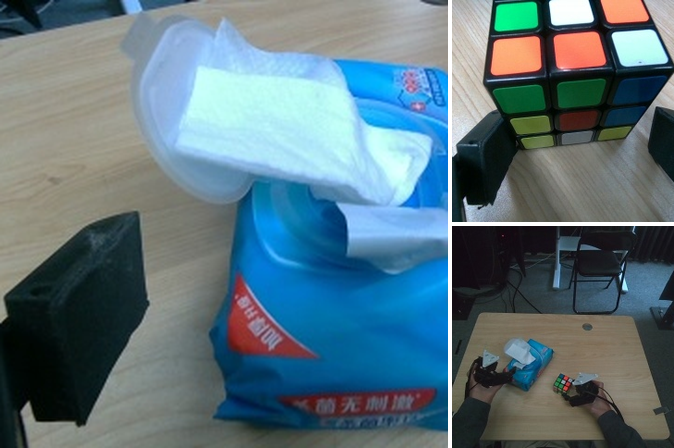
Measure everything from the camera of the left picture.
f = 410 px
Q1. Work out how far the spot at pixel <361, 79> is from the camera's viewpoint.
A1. 0.219 m

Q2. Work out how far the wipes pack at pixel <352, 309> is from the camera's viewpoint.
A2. 0.135 m

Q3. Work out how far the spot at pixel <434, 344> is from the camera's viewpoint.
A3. 0.128 m

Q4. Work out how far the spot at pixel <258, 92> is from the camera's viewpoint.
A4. 0.158 m

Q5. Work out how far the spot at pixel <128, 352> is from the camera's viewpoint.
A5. 0.208 m

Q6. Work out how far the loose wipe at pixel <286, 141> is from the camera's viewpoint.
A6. 0.144 m

